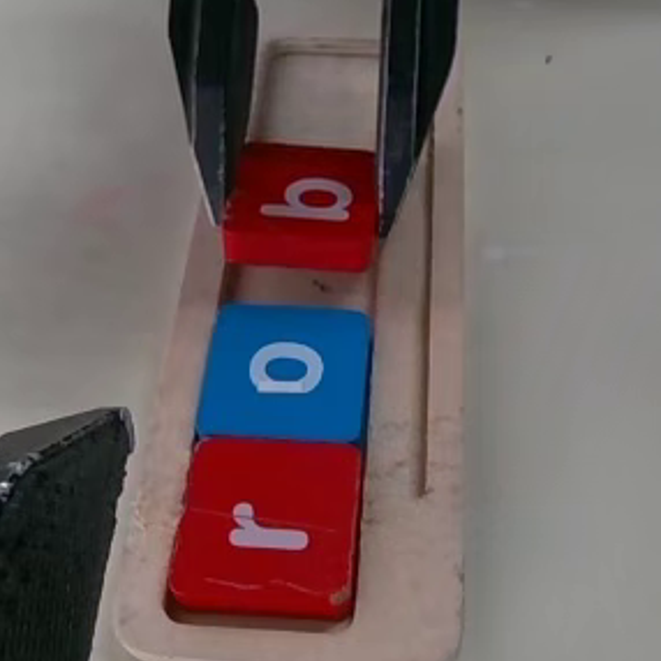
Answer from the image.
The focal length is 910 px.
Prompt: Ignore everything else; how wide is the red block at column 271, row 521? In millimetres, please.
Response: 31 millimetres

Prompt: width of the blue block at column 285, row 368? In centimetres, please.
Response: 3.2 centimetres

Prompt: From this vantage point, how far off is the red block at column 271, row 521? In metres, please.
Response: 0.160 metres

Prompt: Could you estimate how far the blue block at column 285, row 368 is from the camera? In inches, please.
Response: 7.0 inches

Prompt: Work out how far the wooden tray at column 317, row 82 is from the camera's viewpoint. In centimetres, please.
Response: 22.6 centimetres

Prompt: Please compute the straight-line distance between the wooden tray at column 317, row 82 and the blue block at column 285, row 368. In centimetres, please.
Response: 8.8 centimetres

